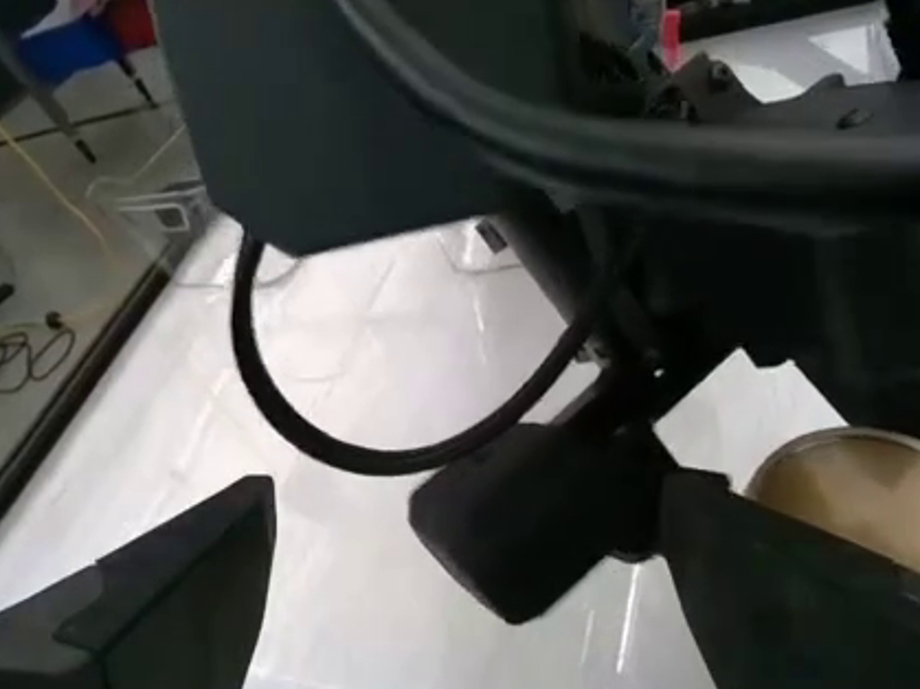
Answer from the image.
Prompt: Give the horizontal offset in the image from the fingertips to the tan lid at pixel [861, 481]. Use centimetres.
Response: right 11.1 centimetres

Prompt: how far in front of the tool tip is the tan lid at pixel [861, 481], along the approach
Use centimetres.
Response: 7.2 centimetres

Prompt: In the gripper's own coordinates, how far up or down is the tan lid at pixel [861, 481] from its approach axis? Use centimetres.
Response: down 3.4 centimetres

